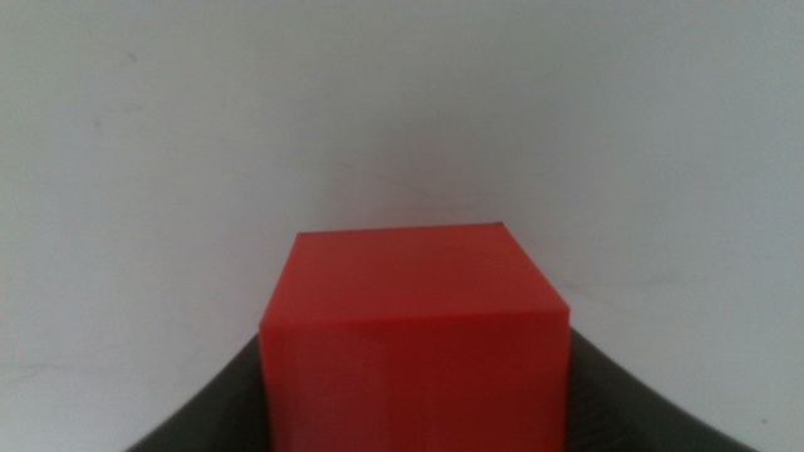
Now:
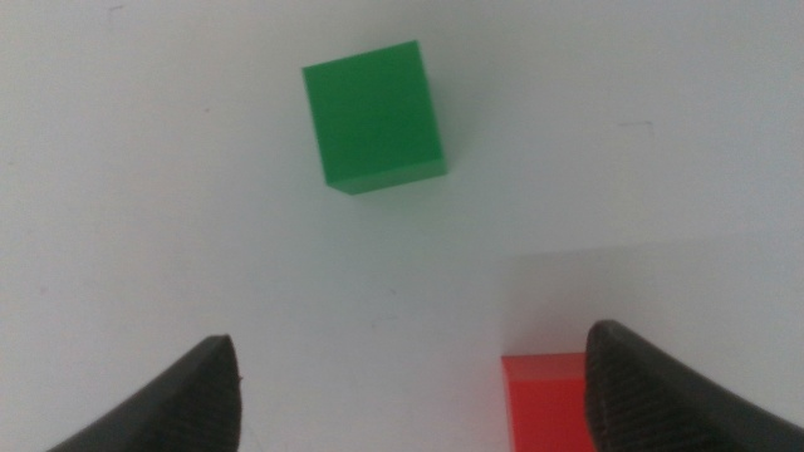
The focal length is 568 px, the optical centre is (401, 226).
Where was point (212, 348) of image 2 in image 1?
on the gripper
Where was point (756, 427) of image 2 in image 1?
on the gripper
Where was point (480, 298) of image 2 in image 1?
[291, 70]
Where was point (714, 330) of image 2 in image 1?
[663, 140]
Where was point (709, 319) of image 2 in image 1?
[659, 122]
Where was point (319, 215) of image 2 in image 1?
out of view
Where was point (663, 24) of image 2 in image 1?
out of view
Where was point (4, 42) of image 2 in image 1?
out of view
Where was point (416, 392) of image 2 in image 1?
[178, 233]
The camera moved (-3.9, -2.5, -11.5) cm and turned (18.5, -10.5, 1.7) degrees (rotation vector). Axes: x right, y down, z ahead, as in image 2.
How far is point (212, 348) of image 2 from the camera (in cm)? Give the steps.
Same point in image 1: it moves with the camera, so can't triangulate
Estimated depth ≈ 10.7 cm
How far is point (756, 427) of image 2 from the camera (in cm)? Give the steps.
Same point in image 1: it moves with the camera, so can't triangulate
Estimated depth ≈ 7.7 cm
